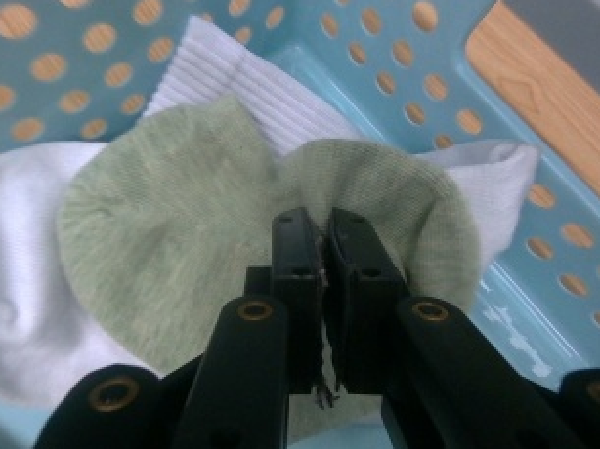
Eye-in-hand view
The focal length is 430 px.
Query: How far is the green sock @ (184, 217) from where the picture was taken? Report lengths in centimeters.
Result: 12.3
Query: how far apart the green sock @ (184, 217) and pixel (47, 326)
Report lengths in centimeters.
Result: 5.0
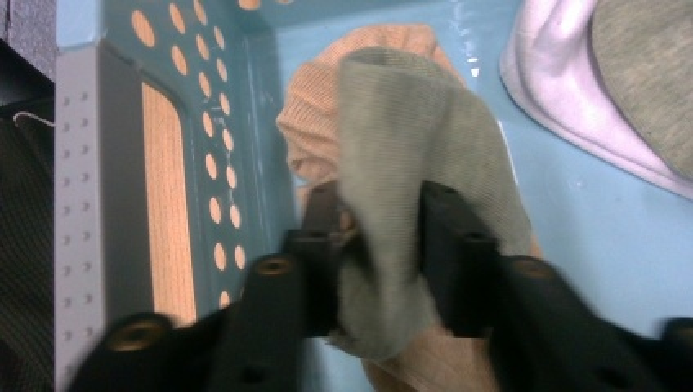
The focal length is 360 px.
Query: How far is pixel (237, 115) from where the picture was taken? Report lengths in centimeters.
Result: 14.7
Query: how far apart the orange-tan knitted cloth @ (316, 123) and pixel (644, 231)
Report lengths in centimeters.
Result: 13.6
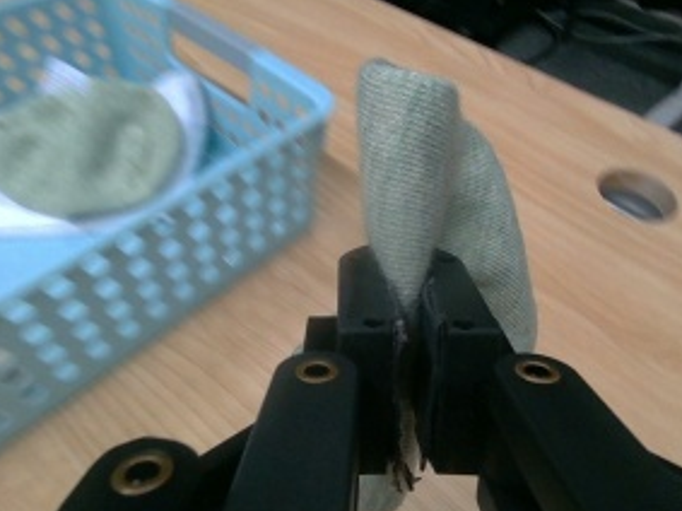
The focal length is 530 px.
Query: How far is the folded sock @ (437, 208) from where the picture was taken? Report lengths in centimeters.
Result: 9.5
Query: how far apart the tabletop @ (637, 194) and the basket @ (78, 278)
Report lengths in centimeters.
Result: 33.4
